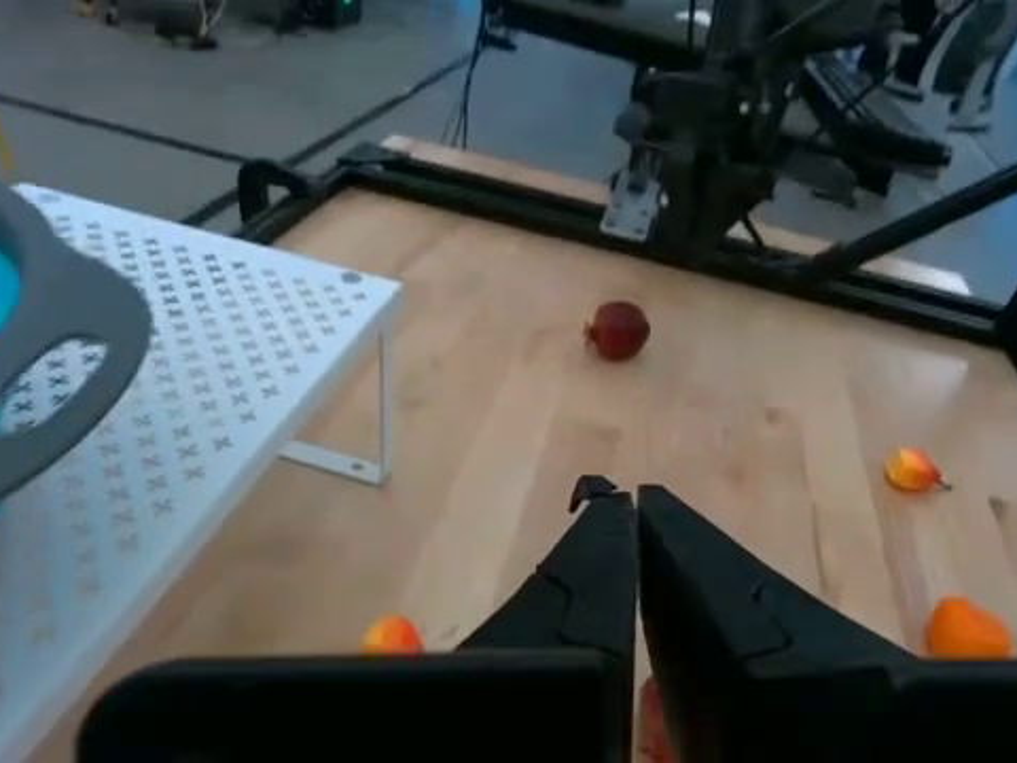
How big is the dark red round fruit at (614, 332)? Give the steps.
Actual span: about 4.8 cm
Opposite edges: (596, 351), (638, 309)
Span in the image = sqrt((638 - 596)^2 + (351 - 309)^2) = 59 px
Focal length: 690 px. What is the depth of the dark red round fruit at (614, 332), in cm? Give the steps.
Distance from the camera = focal length * actual span / span in the image = 690 * 4.8 / 59 = 56.1 cm
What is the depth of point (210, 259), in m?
0.34
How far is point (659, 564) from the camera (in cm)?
8.5
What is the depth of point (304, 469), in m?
0.42
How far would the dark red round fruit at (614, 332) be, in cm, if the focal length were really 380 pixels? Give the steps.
Distance from the camera = focal length * actual span / span in the image = 380 * 4.8 / 59 = 30.9 cm
